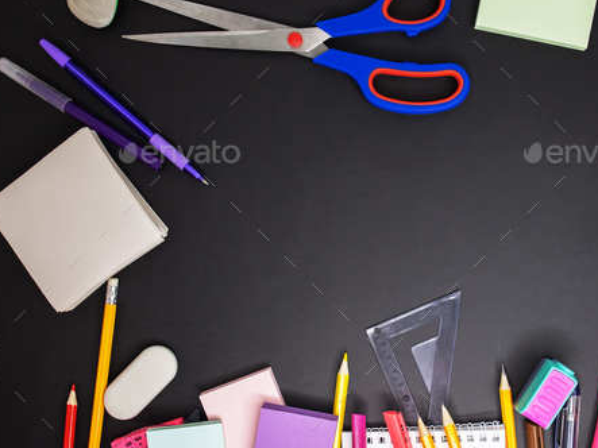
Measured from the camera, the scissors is 43 centimetres away.
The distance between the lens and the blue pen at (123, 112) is 43 centimetres.
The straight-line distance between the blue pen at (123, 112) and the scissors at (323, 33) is 14 centimetres.
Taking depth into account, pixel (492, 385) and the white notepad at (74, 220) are 29 centimetres apart.
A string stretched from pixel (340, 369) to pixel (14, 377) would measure 22 centimetres.
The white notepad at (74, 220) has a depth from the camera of 43 centimetres.
